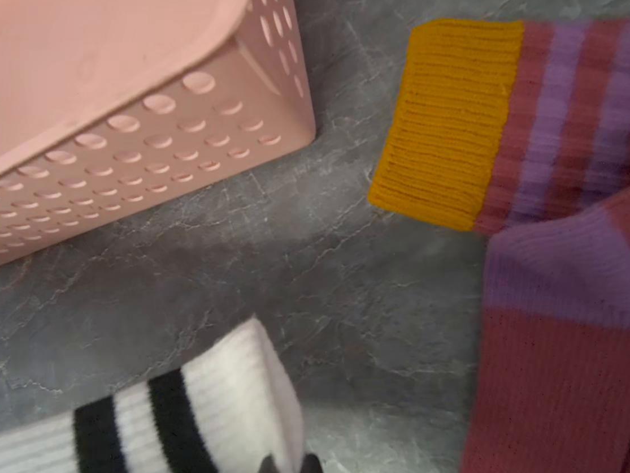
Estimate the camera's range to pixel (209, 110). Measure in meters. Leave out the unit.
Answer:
0.125
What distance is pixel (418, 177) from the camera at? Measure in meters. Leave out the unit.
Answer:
0.151
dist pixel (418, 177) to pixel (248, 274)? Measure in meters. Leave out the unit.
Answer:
0.084
